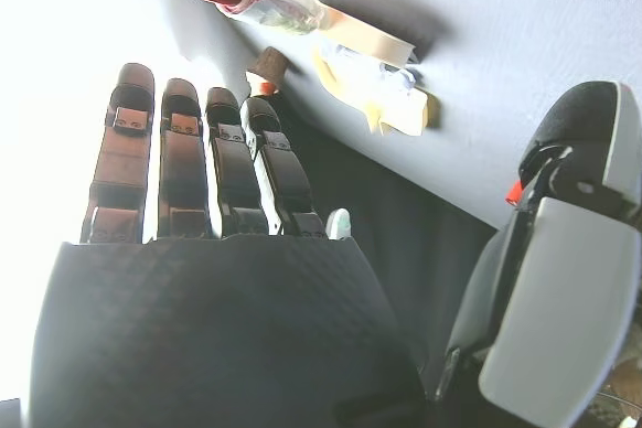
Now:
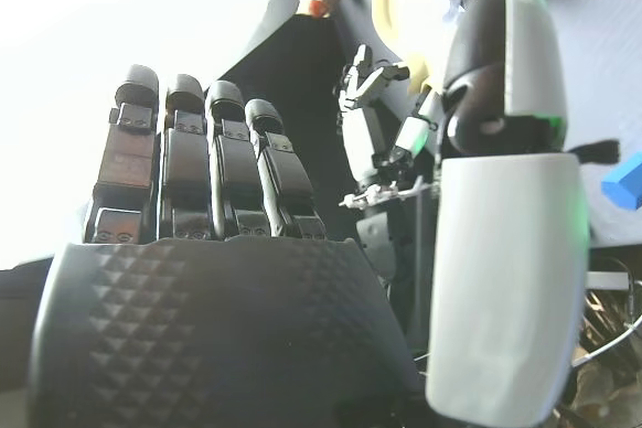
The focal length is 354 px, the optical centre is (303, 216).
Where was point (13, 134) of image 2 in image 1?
[30, 263]
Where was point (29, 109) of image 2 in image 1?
[41, 238]
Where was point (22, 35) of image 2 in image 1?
[25, 176]
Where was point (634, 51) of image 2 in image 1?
[512, 65]
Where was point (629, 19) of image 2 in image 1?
[499, 46]
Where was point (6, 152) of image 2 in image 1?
[26, 281]
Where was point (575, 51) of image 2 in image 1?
[473, 74]
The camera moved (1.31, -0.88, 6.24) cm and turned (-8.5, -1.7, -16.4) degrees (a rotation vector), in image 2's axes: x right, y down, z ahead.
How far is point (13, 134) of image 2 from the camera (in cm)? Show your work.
In image 1: (30, 263)
Lens distortion: too large to triangulate
Depth by eye ~ 51.6 cm
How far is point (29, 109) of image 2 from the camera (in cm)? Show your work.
In image 1: (41, 238)
Lens distortion: too large to triangulate
Depth by eye ~ 51.0 cm
